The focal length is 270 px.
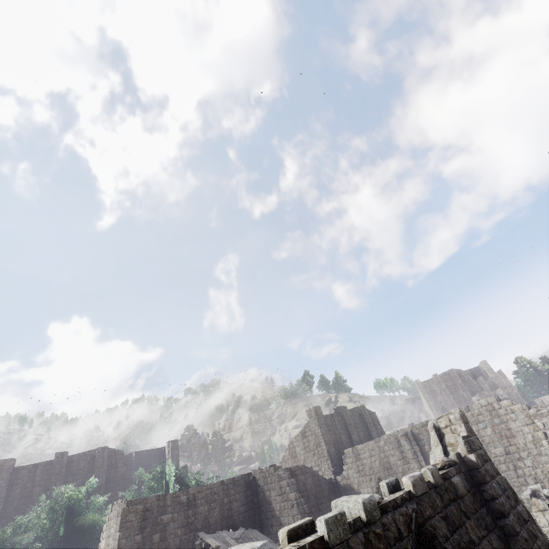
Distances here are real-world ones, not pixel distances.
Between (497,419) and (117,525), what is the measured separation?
26093mm

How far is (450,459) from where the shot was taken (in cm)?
795

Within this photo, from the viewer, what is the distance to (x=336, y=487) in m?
27.2

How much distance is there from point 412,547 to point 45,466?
4381cm

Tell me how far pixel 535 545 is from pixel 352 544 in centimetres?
676

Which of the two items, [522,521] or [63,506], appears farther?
[63,506]

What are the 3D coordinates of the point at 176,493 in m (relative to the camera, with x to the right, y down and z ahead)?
(-7.02, 15.66, 19.61)

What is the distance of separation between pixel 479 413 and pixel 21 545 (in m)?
37.8

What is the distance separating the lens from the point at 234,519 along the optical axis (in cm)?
2080

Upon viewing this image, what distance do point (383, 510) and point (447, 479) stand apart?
3125mm

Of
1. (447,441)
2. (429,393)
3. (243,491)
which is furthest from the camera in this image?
(429,393)

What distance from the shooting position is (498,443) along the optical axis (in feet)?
62.4

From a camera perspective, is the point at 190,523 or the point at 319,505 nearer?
the point at 190,523

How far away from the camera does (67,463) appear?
33344 millimetres

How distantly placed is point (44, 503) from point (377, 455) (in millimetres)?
31457

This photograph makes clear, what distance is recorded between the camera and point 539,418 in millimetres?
17531

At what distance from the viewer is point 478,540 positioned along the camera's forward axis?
6469 millimetres

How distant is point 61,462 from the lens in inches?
1294

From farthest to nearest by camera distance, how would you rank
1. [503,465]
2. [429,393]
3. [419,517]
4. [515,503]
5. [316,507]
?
1. [429,393]
2. [316,507]
3. [503,465]
4. [515,503]
5. [419,517]

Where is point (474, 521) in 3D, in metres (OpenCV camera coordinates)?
(4.98, 6.13, 6.82)

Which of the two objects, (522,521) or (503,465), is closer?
(522,521)

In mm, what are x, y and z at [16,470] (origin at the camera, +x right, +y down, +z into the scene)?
(-29243, 22236, 31141)

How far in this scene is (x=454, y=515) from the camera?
6461 mm
